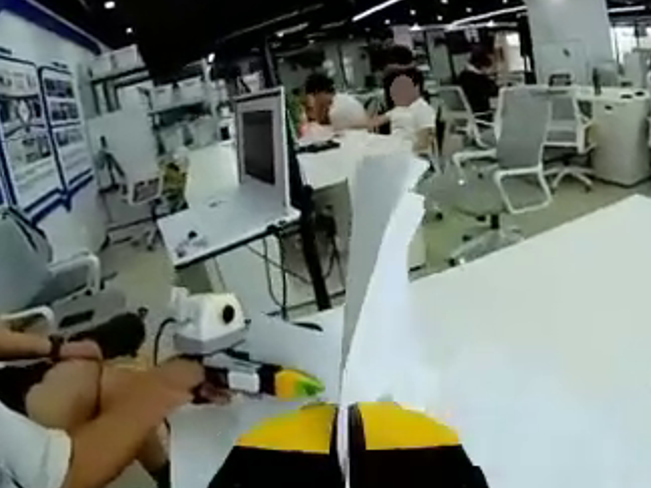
distance from camera to point (326, 342) - 0.45 m
point (93, 85) z-depth - 4.29 m
distance camera to point (11, 147) - 2.15 m
